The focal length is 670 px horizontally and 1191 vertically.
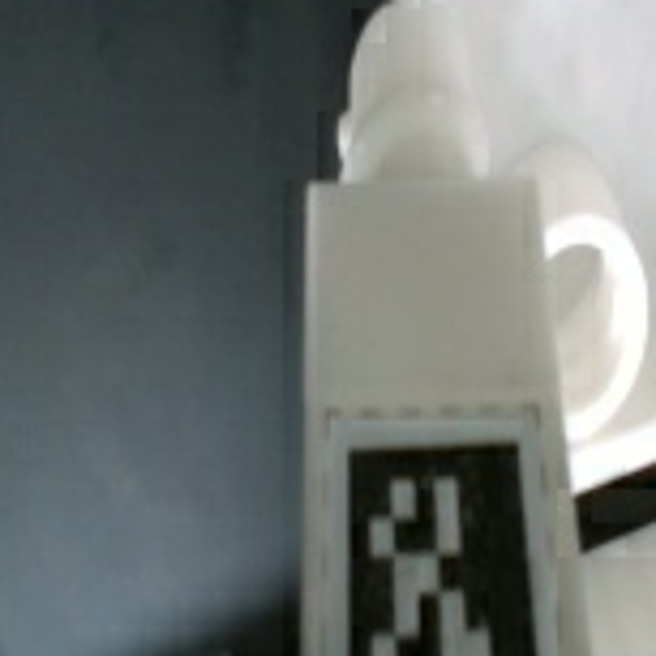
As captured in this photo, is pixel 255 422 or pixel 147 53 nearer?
pixel 147 53

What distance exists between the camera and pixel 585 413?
0.513ft

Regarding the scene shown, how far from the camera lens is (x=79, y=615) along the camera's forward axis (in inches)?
8.57

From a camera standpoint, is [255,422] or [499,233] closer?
[499,233]

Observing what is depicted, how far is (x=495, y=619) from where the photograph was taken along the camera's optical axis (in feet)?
0.23

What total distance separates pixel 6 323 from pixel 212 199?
0.06 m

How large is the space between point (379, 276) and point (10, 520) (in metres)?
0.17

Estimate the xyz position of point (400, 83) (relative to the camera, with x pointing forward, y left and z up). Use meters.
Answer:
(0.093, -0.010, 0.019)

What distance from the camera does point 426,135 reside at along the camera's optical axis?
0.291 ft

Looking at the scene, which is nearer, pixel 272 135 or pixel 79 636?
pixel 272 135

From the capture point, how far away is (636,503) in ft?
0.64

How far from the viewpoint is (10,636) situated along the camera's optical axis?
0.22 meters

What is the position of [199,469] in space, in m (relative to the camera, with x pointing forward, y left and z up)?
(0.200, 0.037, -0.023)

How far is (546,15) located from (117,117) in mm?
105

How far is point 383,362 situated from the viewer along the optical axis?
0.253 ft

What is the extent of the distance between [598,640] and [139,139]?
14.6 centimetres

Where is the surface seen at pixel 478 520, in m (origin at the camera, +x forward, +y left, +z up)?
(0.071, -0.016, -0.012)

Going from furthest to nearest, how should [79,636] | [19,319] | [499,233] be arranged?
[79,636], [19,319], [499,233]

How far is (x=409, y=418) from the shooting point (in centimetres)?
7.5

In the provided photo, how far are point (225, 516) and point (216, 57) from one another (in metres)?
0.08

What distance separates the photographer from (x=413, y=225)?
0.267 ft

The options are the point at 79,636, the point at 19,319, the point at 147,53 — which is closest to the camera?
the point at 147,53

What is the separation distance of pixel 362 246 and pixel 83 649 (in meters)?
0.17
